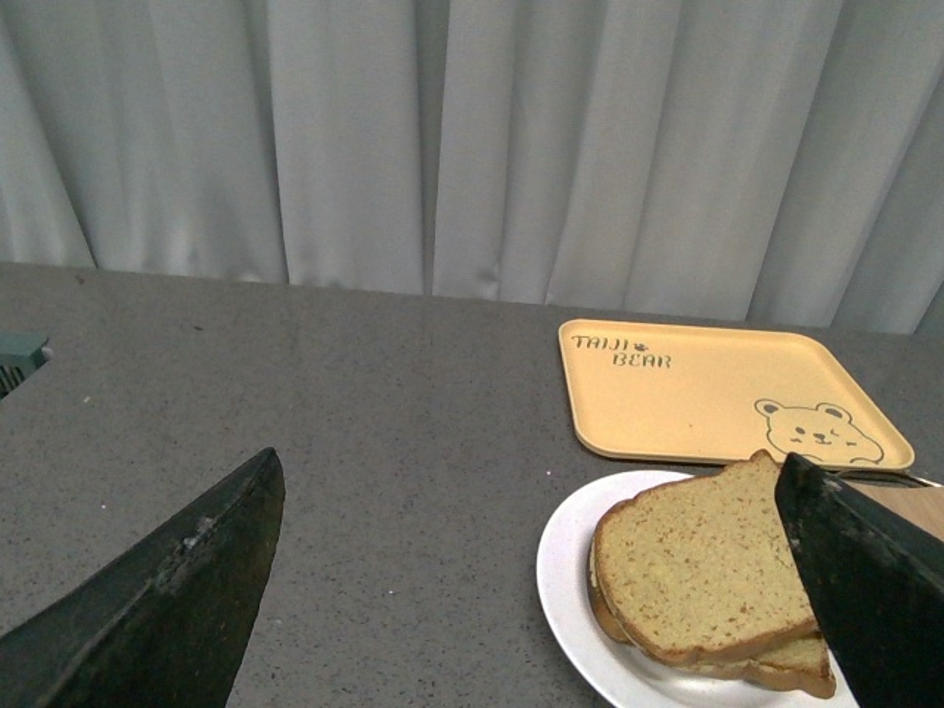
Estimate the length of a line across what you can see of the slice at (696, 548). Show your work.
Real span ≈ 11.1 cm
Opposite edges: (674, 482), (734, 659)
Span in the image = sqrt((734 - 674)^2 + (659 - 482)^2) = 187 px
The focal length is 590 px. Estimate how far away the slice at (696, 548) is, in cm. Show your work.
Depth = focal length * real span / span in the image = 590 * 11.1 / 187 = 35.0 cm
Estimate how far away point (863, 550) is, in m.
0.079
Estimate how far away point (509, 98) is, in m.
0.616
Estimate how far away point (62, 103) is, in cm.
66.3
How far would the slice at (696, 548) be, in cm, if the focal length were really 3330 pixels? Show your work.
Depth = focal length * real span / span in the image = 3330 * 11.1 / 187 = 197.7 cm
